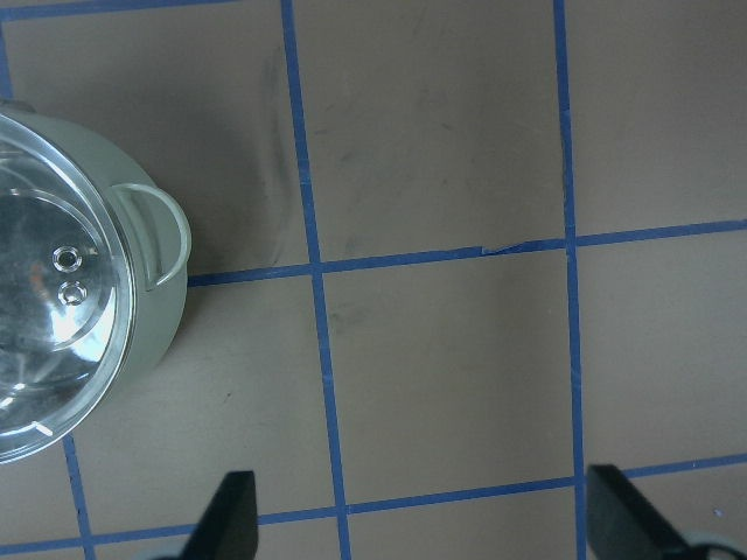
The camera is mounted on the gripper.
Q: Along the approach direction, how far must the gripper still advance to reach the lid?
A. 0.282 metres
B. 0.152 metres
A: A
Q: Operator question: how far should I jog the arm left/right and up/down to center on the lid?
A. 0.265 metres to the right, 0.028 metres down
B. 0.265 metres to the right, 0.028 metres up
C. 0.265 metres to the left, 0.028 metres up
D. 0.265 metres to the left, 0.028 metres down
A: C
